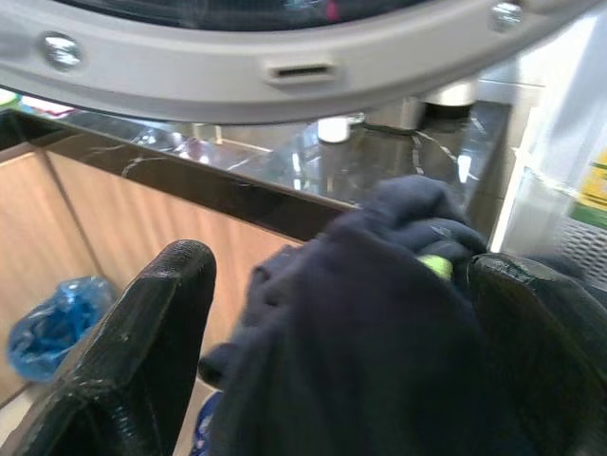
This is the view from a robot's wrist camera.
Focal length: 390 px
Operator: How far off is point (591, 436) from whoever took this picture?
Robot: About 6.1 centimeters.
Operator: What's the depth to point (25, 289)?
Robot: About 98.4 centimeters.
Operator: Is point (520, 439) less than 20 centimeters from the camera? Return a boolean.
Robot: True
